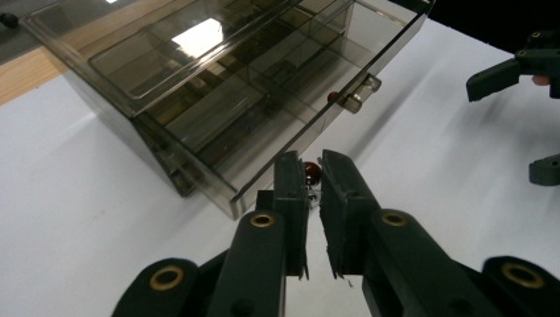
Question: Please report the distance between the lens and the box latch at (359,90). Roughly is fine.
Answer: 18 cm

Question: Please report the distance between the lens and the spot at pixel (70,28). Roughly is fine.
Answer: 19 cm

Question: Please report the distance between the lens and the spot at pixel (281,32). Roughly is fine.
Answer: 22 cm

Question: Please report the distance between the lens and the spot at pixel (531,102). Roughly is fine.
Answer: 30 cm

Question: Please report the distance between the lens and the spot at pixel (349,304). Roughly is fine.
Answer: 20 cm

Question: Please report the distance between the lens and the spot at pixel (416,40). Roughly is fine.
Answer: 35 cm

